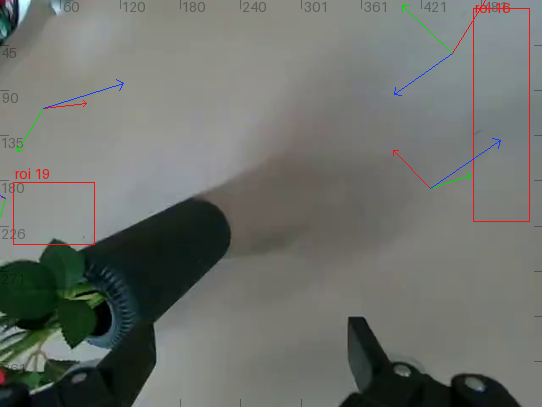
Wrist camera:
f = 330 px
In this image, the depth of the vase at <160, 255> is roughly 30.1 cm.
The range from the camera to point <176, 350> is 50.5 cm.
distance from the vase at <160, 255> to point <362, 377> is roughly 22.9 cm
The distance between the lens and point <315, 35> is 32.7 cm.
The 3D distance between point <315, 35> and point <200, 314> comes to 38.6 cm.
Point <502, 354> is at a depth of 35.5 cm.
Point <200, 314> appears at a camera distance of 47.1 cm.
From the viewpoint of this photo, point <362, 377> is 11.6 cm away.
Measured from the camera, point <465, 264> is 34.2 cm away.
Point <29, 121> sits 46.9 cm from the camera.
